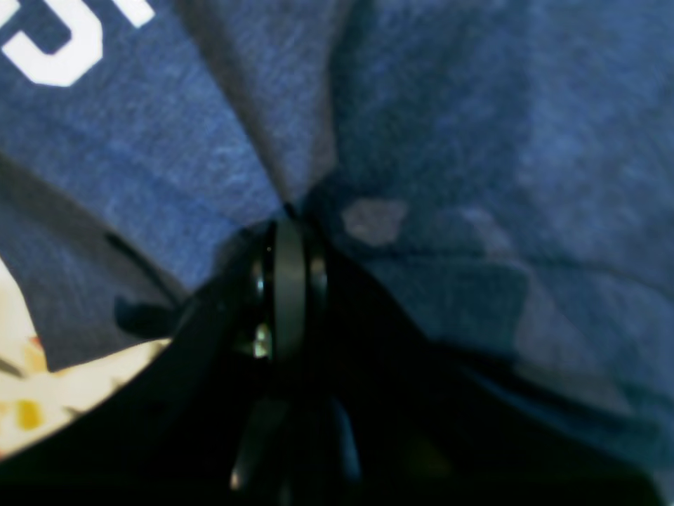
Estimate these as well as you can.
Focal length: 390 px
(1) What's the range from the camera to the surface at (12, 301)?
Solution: 12.4 centimeters
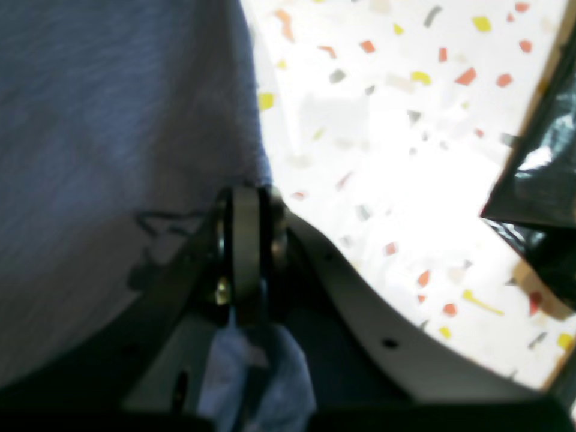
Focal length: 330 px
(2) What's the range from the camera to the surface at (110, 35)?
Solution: 14.5 centimeters
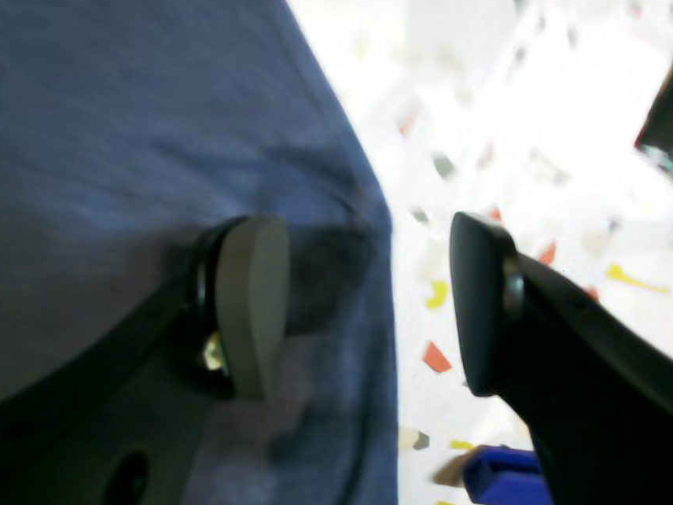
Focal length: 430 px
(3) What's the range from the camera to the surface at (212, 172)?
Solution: 15.2 centimeters
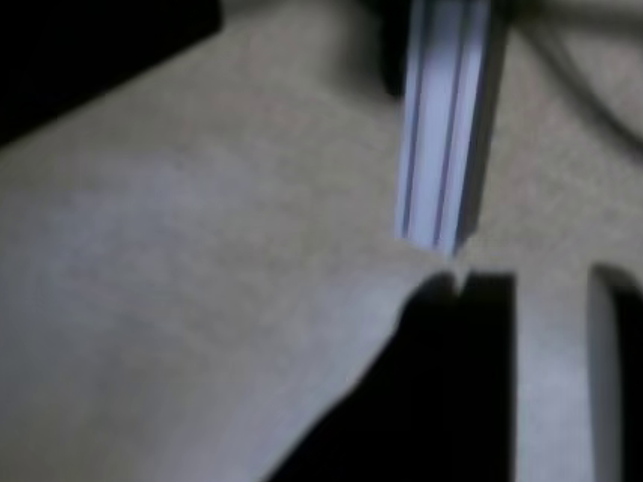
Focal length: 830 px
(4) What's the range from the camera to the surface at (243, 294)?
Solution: 105.7 centimeters
